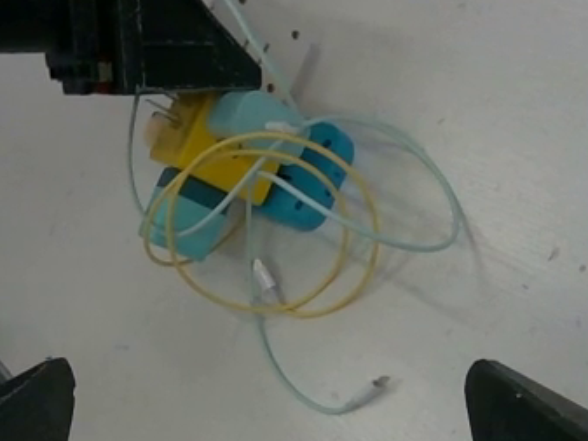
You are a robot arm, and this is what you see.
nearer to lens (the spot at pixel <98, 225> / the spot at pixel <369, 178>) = spot at pixel <369, 178>
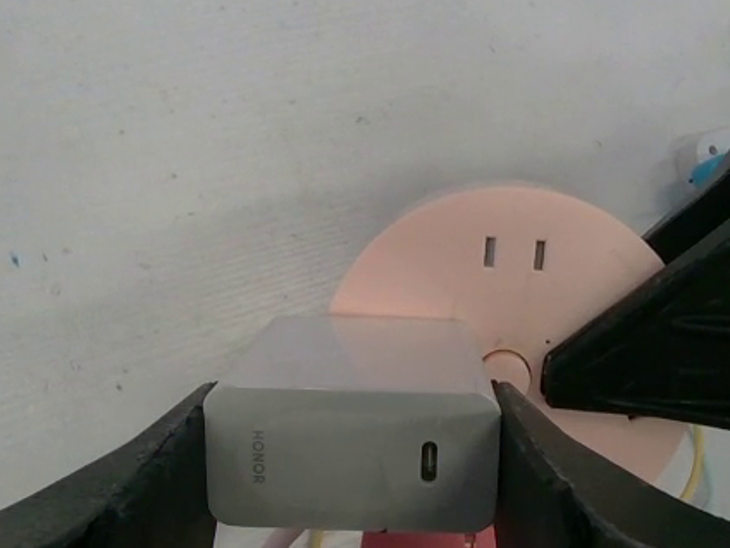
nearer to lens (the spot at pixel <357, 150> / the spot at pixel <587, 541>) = spot at pixel <587, 541>
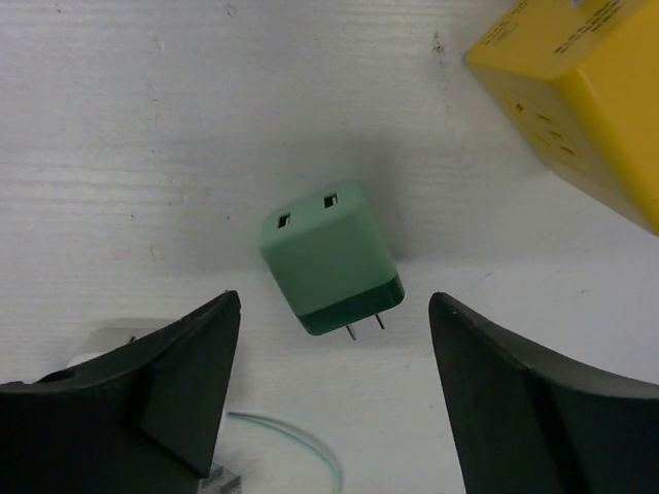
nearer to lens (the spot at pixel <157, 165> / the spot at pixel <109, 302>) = spot at pixel <157, 165>
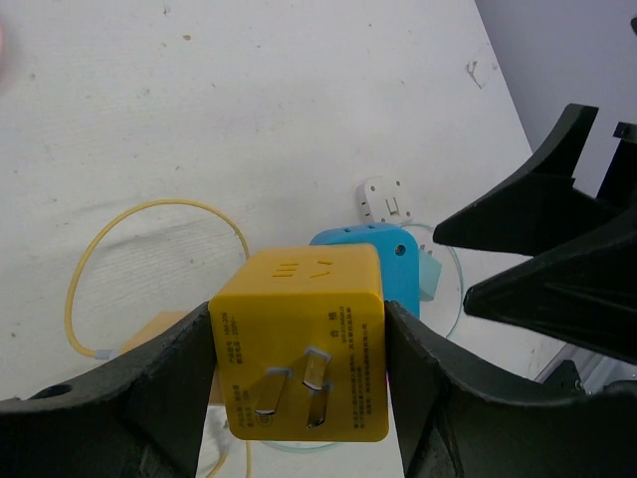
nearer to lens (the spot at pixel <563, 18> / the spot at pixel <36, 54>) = spot at pixel <36, 54>
